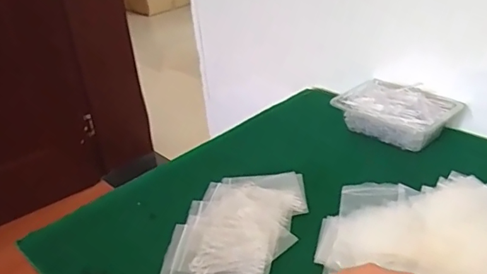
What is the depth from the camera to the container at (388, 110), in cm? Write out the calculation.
Edges: (333, 97), (439, 135)
Physical span across the view: about 18.7 cm
Span in the image = sqrt((439 - 333)^2 + (135 - 97)^2) = 113 px
Focal length: about 500 px
Distance from the camera = focal length * physical span / span in the image = 500 * 18.7 / 113 = 82.7 cm
